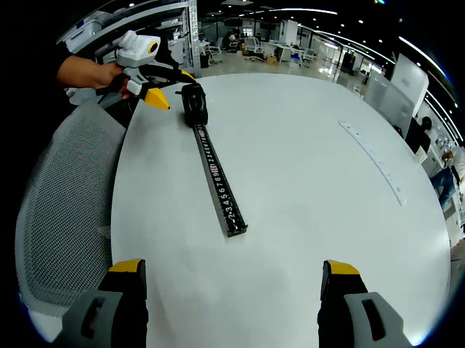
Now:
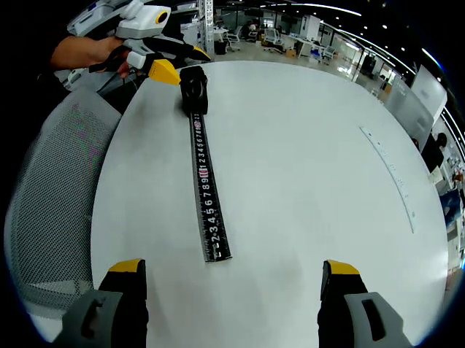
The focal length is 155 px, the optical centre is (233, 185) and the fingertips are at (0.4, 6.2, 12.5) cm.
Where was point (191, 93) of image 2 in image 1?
[194, 107]
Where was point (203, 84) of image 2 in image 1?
[203, 99]
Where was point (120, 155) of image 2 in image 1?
[129, 165]
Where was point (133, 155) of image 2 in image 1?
[142, 164]
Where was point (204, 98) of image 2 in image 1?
[205, 110]
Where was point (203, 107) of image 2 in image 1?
[204, 119]
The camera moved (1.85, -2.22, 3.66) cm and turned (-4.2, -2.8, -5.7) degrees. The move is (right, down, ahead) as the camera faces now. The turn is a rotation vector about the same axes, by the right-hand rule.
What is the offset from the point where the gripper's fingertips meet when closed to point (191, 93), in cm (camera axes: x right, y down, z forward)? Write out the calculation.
Same point in image 1: (194, 107)
Lens distortion: too large to triangulate
Depth by eye ≈ 22.6 cm
Right of the camera ≈ -7.3 cm
Down from the camera ≈ -15.8 cm
Offset = (right, down, depth) - fingertips = (-7.3, -15.8, 22.6) - (0.4, 6.2, 12.5) = (-7.7, -22.0, 10.1) cm
If I closed now, would that point be between the fingertips? no
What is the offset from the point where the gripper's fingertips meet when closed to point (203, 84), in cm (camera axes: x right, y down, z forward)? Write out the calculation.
Same point in image 1: (203, 99)
Lens distortion: too large to triangulate
Depth by eye ≈ 22.9 cm
Right of the camera ≈ -5.4 cm
Down from the camera ≈ -17.9 cm
Offset = (right, down, depth) - fingertips = (-5.4, -17.9, 22.9) - (0.4, 6.2, 12.5) = (-5.8, -24.1, 10.4) cm
If I closed now, would that point be between the fingertips? no
